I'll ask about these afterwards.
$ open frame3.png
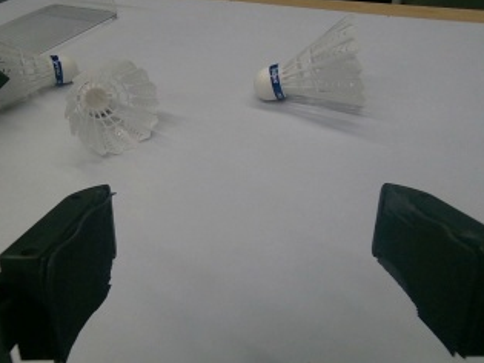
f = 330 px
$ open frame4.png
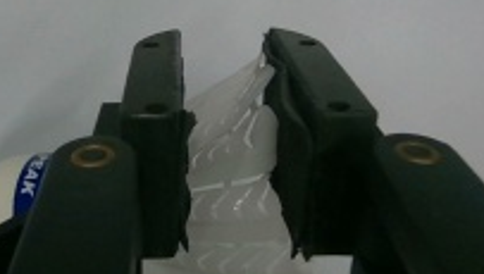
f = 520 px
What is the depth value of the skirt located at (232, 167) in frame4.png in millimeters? 103 millimeters.
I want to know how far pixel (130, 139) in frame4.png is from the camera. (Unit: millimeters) 82 millimeters.
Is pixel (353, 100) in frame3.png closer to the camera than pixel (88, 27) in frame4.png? No.
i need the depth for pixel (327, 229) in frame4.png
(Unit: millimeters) 89 millimeters.
